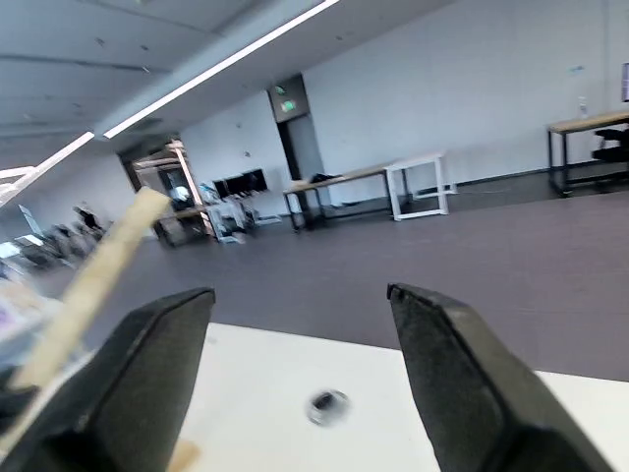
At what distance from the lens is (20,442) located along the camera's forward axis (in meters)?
0.04

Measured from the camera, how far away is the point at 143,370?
0.200 feet

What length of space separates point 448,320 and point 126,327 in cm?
7.2

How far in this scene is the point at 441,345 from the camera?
2.71 inches

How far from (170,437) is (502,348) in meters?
0.08

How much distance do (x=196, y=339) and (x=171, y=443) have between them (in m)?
0.03

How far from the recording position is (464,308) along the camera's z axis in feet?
0.24

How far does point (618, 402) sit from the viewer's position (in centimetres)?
26.5

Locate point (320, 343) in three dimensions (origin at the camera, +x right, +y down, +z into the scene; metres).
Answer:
(0.013, 0.138, 0.475)

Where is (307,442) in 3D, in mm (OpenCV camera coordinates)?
(-6, 203, 326)

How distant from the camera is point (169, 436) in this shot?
69 mm

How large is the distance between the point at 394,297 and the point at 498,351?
1.57 inches

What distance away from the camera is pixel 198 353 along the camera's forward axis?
0.09 meters

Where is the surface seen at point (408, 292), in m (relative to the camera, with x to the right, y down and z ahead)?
(0.029, 0.011, 0.089)

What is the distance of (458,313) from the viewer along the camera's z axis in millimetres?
69

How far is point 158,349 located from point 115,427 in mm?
17

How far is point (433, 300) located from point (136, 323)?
7.1cm

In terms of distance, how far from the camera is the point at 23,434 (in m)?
0.05
